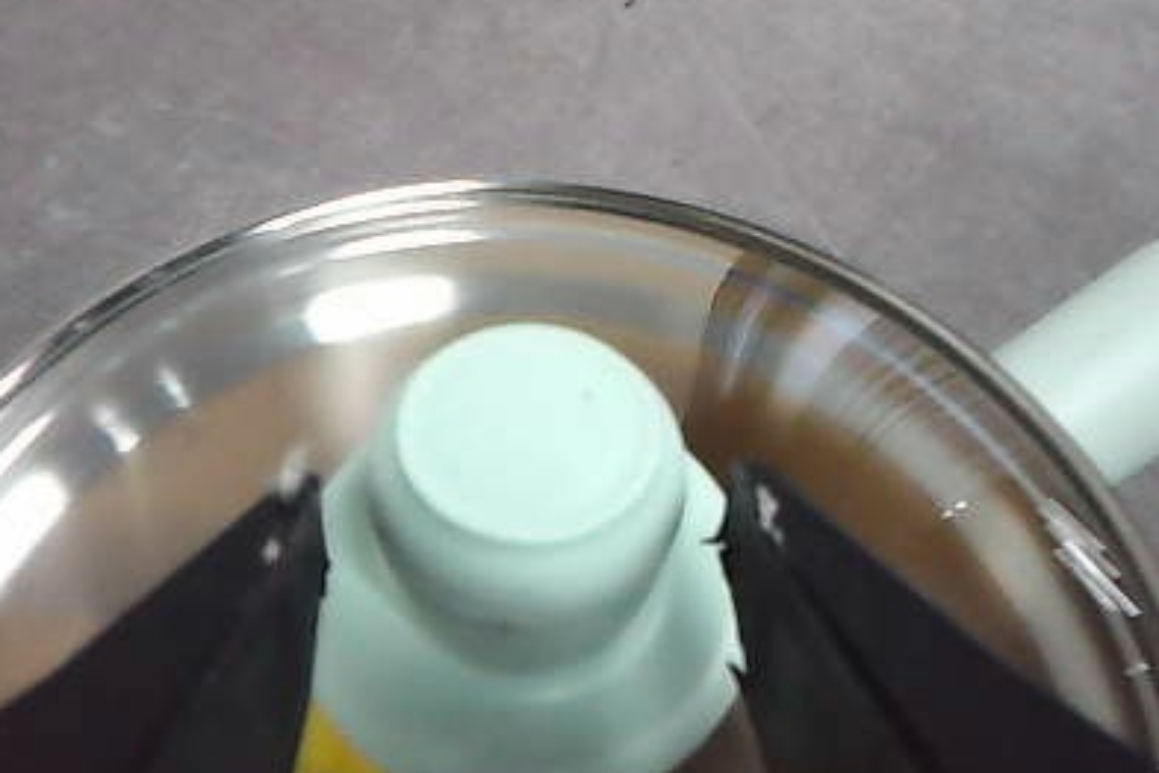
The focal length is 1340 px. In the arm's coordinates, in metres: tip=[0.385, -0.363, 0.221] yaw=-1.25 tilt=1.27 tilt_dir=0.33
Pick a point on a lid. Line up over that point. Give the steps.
Lid: at (260, 355)
Spot straight below the gripper: (540, 515)
Offset right in the picture: about -0.042 m
Offset up in the picture: about 0.066 m
Picture right, in the arm's axes = (cos(yaw), sin(yaw)) = (cos(-1.25), sin(-1.25)) = (0.315, -0.949)
Picture up, in the arm's axes = (-sin(yaw), cos(yaw)) = (0.949, 0.315)
Move = offset right * picture right + offset up * picture up = -0.042 * (0.315, -0.949) + 0.066 * (0.949, 0.315) = (0.049, 0.061) m
New position = tip + move = (0.385, -0.363) + (0.049, 0.061) = (0.434, -0.302) m
Distance to move = sqrt(0.049^2 + 0.061^2) = 0.078 m
Lined up to begin with (within 0.02 m)? 0.078 >= 0.02, so no
